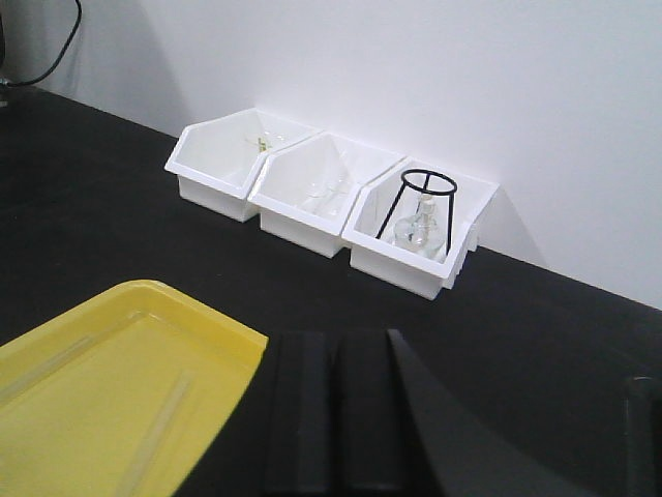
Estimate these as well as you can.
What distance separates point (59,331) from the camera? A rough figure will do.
About 50cm from the camera.
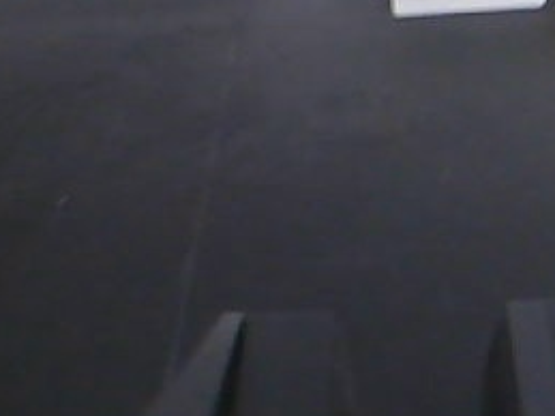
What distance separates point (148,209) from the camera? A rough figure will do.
About 69cm from the camera.
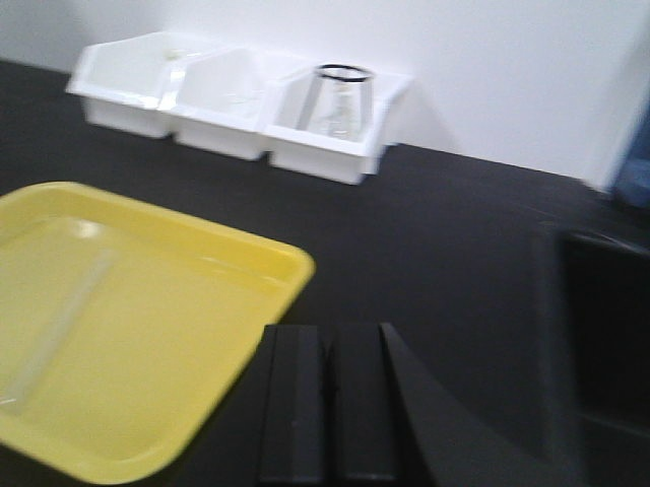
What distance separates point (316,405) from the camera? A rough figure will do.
About 9cm from the camera.
